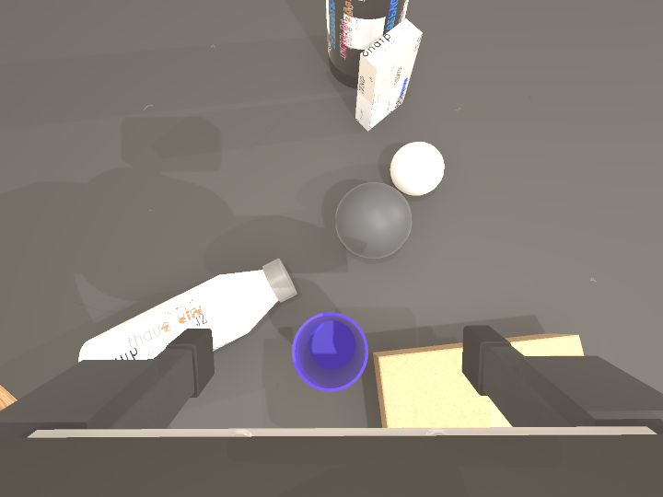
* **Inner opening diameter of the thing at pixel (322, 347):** 40mm
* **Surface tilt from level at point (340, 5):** 90°
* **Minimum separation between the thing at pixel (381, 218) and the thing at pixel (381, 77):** 63mm
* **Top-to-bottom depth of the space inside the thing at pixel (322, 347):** 68mm
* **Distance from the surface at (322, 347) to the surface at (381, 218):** 108mm
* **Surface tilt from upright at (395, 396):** 90°
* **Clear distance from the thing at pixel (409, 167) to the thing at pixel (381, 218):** 9mm
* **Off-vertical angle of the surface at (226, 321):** 57°
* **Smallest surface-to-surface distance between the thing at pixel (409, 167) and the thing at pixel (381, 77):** 38mm
